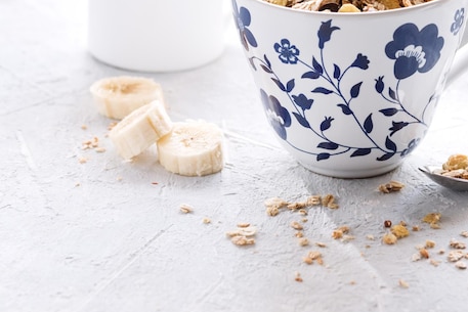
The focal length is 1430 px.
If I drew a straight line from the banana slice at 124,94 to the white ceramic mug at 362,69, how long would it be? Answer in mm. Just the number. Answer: 148
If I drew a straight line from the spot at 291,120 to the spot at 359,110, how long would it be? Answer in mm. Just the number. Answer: 31
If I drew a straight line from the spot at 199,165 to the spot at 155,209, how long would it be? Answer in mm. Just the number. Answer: 32
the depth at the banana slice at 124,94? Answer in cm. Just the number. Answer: 65.5
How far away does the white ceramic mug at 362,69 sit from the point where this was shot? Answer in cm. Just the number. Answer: 55.3
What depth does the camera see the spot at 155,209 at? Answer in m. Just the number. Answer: 0.577
